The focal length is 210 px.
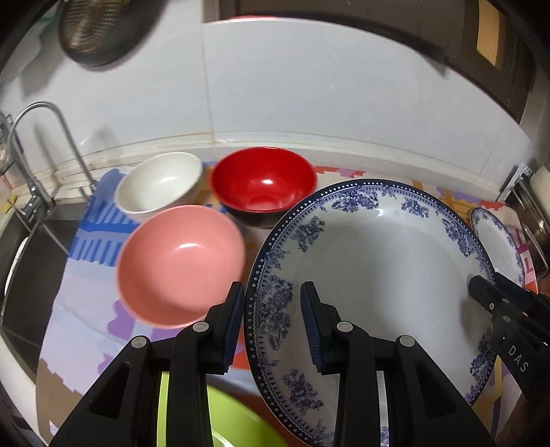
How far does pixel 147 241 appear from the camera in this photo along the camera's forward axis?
19.4cm

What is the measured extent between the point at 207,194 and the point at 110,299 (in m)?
0.197

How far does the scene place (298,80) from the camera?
22.9 centimetres

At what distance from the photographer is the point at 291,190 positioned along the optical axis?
262 mm

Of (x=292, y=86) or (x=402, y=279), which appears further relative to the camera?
(x=292, y=86)

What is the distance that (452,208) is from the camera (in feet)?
0.962

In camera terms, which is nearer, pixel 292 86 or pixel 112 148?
pixel 292 86

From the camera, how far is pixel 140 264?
0.184 m

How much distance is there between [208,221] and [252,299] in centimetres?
11.6

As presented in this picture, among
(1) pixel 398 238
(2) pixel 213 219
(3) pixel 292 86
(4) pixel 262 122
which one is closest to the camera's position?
(1) pixel 398 238

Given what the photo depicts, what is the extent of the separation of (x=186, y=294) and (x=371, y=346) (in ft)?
0.586

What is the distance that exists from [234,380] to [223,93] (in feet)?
1.127

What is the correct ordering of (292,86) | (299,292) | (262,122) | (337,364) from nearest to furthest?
(337,364) < (299,292) < (292,86) < (262,122)

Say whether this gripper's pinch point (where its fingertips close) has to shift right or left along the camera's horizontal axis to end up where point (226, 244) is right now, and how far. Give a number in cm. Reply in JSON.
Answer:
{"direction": "left", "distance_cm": 4.4}

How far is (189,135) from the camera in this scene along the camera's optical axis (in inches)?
11.81

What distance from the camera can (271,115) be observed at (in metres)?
0.275

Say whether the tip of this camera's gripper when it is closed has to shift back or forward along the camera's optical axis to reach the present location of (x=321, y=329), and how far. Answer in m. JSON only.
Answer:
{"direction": "back", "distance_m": 0.055}

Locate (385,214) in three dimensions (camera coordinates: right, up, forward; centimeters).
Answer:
(9.5, 1.6, 15.9)

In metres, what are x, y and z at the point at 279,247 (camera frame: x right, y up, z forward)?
(0.004, -0.008, 0.132)

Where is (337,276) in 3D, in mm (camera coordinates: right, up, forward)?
(43, -28, 135)

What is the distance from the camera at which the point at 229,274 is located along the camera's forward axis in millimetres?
193

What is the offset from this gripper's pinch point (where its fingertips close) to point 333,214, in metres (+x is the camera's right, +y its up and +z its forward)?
(0.046, 0.049, 0.022)

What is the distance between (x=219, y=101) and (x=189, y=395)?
323 mm

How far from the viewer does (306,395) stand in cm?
8.7

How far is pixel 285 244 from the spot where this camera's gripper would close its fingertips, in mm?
29

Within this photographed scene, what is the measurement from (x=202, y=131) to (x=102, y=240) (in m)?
0.229
